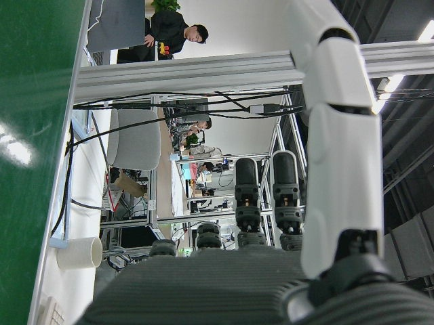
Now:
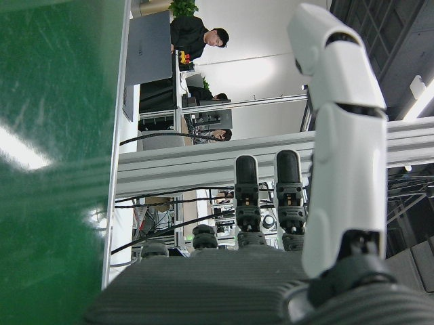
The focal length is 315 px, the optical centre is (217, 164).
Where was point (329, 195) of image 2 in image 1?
on the gripper
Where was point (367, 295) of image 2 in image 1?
on the gripper
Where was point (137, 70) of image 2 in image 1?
[114, 36]
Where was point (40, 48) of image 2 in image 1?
out of view
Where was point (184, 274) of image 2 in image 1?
on the gripper
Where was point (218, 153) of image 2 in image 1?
[168, 68]
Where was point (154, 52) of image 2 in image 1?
[130, 22]
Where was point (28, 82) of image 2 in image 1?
out of view
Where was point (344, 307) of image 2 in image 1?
on the gripper
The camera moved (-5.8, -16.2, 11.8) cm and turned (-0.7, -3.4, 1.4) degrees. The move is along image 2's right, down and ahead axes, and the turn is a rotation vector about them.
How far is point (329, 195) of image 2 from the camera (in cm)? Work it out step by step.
Same point in image 1: it moves with the camera, so can't triangulate
Depth by eye ≈ 8.8 cm
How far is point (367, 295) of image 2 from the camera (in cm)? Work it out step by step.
Same point in image 1: it moves with the camera, so can't triangulate
Depth by eye ≈ 7.8 cm
